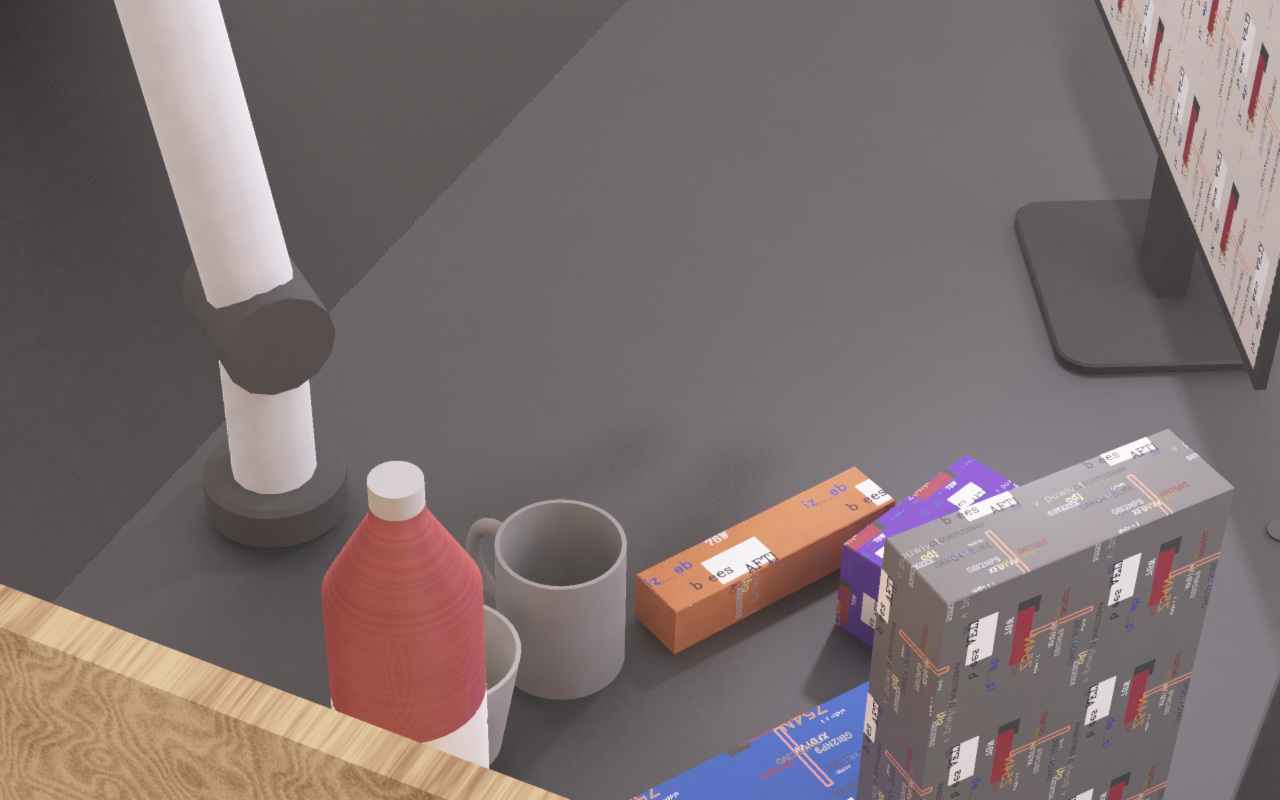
* **closer to camera (the bottle @ (408, 623) vs the box @ (756, 560)):** bottle
* **how much farther the point at (985, 469) is than the point at (213, 692) (meters):** 0.72
* **camera depth of the mug @ (559, 618) (meters):** 1.53
* **3D dist the monitor @ (1207, 183) to the point at (985, 469) (meters):** 0.28
* **the point at (812, 555) z distance from camera (meters):** 1.64
* **the monitor @ (1207, 183) camera range (meters):** 1.73
